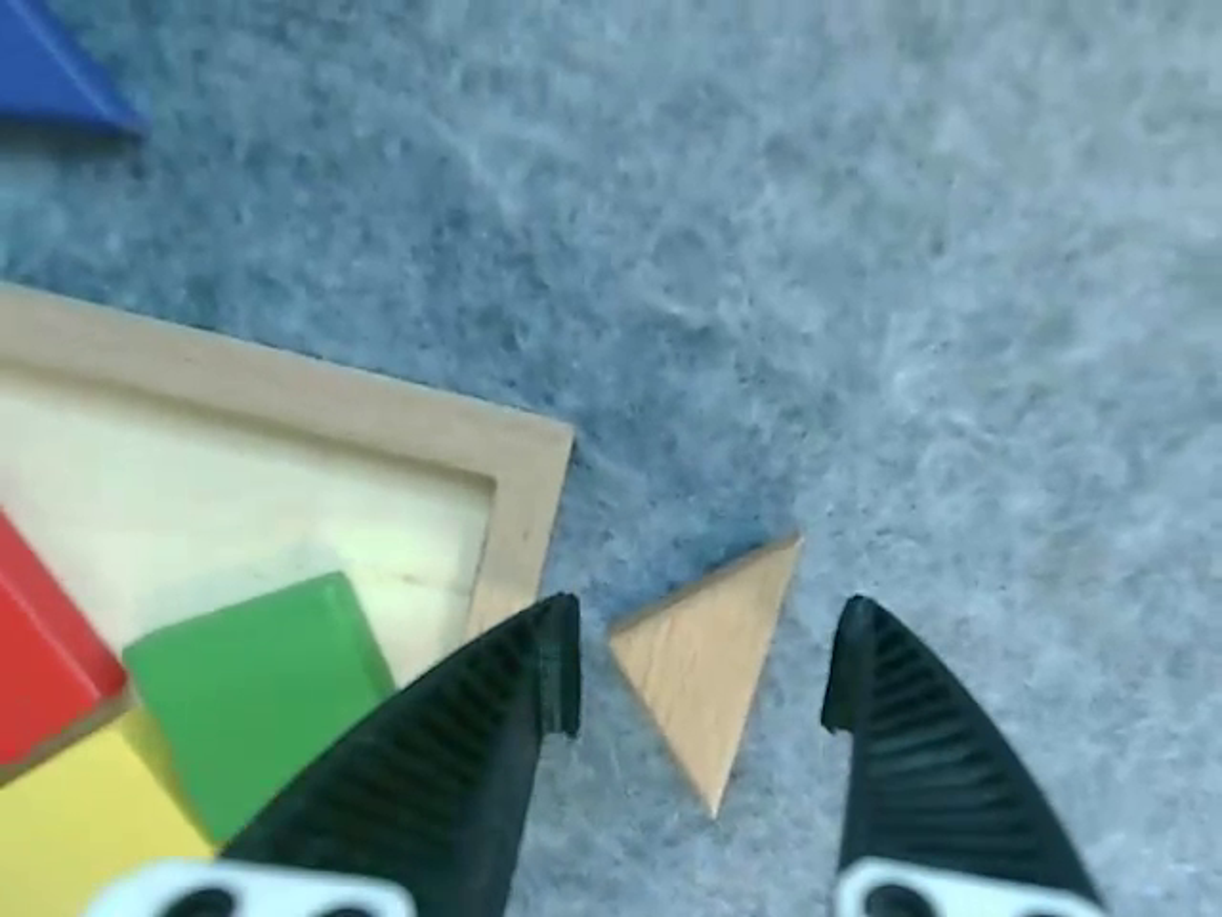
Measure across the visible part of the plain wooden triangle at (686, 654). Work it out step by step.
Actual span ≈ 2.4 cm
Endpoints: (612, 632), (758, 677)
Span in pixels = √((758 - 612)² + (677 - 632)²) = 153 px
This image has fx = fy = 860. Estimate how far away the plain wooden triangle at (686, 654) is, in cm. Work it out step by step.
Depth = focal length × actual span / span in pixels = 860 × 2.4 / 153 = 13.5 cm
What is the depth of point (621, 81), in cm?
12.5
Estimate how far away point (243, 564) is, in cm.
13.7
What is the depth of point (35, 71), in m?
0.116
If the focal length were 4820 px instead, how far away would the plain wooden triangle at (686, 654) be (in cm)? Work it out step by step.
Depth = focal length × actual span / span in pixels = 4820 × 2.4 / 153 = 75.6 cm
